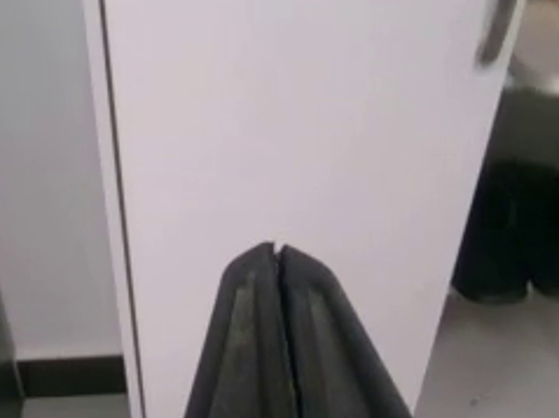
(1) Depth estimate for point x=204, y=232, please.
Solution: approx. 0.560 m
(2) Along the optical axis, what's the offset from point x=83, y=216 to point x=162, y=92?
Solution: approx. -0.376 m
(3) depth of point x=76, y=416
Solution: approx. 0.988 m
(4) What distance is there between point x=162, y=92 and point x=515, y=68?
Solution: approx. 0.265 m
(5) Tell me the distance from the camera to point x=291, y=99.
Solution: approx. 0.509 m
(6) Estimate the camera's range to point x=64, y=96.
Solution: approx. 0.796 m
